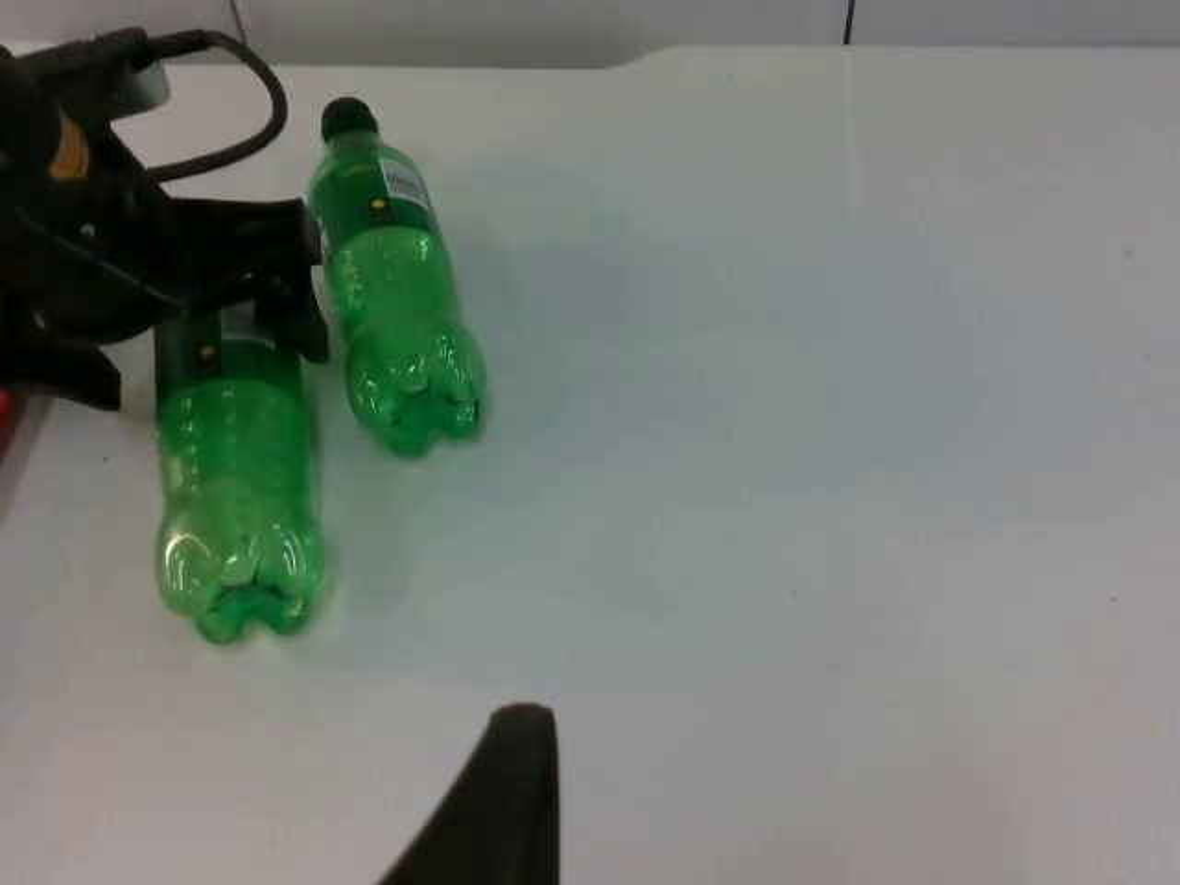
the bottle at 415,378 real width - 0.056 m
